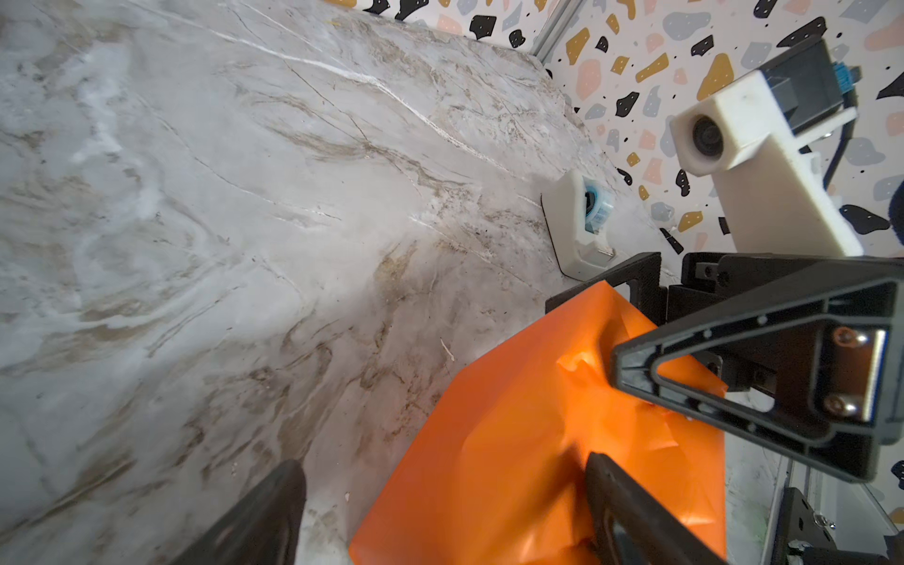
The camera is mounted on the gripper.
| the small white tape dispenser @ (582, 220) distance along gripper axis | 28.4 centimeters |
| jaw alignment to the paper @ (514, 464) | right by 2.0 centimeters, then up by 0.2 centimeters |
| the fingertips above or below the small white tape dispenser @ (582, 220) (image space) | below |
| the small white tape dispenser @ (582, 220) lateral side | right |
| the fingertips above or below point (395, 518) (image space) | above |
